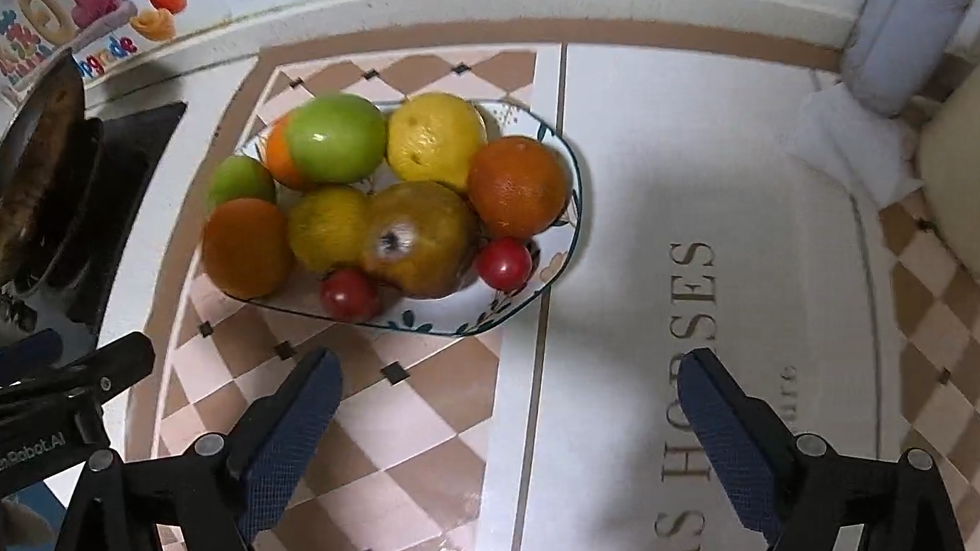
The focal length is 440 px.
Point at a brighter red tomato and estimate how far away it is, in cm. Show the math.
Pixel: (504, 264)
Endpoints: (486, 245), (524, 283)
Span in the image = √((524 − 486)² + (283 − 245)²) = 54 px
Physical span ≈ 2.7 cm
Distance from the camera = focal length × physical span / span in the image = 440 × 2.7 / 54 = 22.0 cm
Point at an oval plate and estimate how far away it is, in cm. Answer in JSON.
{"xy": [473, 310], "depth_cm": 23.6}
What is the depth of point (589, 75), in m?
0.321
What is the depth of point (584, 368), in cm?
23.1
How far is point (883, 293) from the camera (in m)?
0.216
